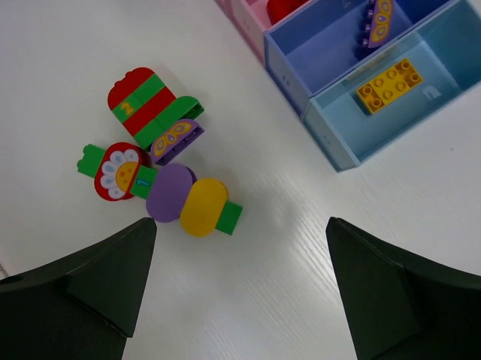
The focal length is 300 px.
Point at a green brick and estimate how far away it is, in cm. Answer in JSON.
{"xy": [231, 211], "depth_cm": 30.6}
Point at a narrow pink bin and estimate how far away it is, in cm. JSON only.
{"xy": [249, 16], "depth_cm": 27.4}
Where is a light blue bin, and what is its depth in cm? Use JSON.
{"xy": [443, 48], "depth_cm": 30.9}
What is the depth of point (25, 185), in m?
0.356
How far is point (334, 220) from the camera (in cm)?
14.1
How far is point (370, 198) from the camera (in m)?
0.325
